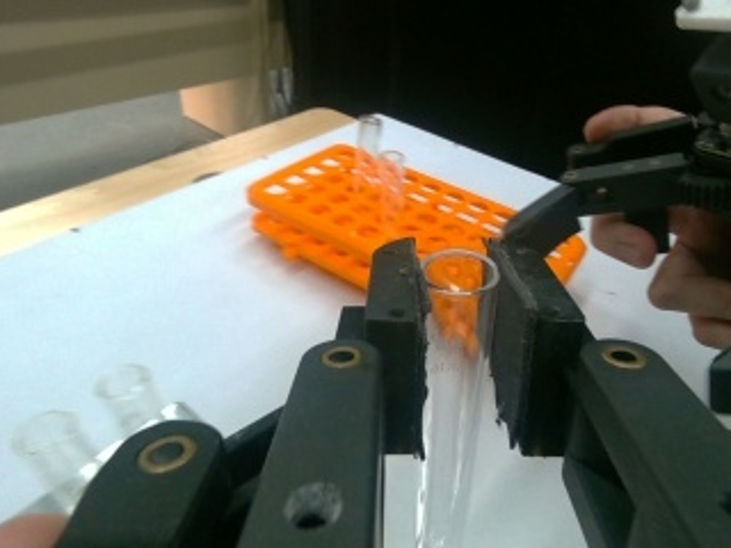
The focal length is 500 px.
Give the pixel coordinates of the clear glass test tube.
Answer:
(455, 377)

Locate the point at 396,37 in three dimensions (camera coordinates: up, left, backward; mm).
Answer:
(635, -86, -1325)

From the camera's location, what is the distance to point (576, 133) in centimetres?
105.7

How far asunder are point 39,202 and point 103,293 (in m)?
0.189

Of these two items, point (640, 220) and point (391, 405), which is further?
point (640, 220)

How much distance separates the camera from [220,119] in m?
2.067

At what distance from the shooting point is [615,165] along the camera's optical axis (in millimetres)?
205

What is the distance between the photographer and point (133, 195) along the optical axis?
1.661 feet

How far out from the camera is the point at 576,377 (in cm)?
7.4

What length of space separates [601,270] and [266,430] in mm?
405

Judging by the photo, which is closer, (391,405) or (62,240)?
(391,405)

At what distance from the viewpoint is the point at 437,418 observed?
3.88 inches

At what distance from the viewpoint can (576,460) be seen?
0.076 metres

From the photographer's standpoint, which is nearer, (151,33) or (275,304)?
(275,304)

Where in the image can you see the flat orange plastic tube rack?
[398,215]

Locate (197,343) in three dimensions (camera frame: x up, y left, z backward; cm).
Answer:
(-4.5, 10.8, -33.0)

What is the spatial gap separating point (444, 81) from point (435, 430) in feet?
4.234

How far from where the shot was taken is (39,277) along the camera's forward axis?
0.374 metres

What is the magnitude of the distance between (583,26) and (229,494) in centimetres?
113.9
